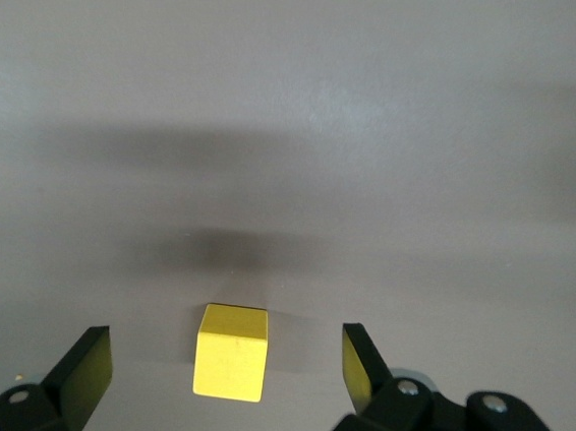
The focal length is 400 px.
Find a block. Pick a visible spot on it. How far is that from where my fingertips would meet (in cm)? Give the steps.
Where the fingertips would meet: pixel (226, 331), depth ≈ 16.4 cm
Block: pixel (231, 353), depth ≈ 27.7 cm
Forward = object depth − fingertip depth = 27.7 − 16.4 = 11.3 cm
Right of the fingertips ≈ -0.4 cm
Down from the fingertips ≈ 5.6 cm
Distance = √(forward² + right² + down²) = √(11.3² + (-0.4)² + 5.6²) = 12.6 cm
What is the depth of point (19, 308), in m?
0.330
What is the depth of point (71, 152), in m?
0.309
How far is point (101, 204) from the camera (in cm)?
31.4
